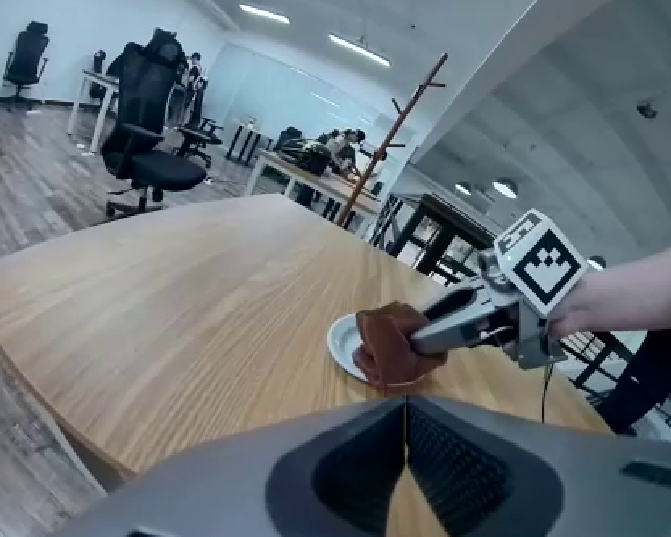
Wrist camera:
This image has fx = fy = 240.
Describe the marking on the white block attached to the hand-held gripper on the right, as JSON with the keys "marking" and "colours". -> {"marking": "square pixel-style marker", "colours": ["black", "white"]}
How far into the scene is the spot at x=489, y=294, counting from the camera? Round it. -> 21cm.
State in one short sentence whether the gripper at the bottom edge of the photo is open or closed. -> The gripper is closed, with its tips together.
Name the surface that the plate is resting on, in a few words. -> A light wooden table
How far is it from the plate at pixel x=345, y=341 over to the cloth at pixel x=394, y=341? Round it. -> 9cm.
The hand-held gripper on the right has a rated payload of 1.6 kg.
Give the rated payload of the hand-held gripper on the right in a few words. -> 1.6 kg
For this image, determine the depth of the spot at x=310, y=102. Round it. -> 479cm.
depth from camera for the spot at x=542, y=158
Round it. -> 335cm.
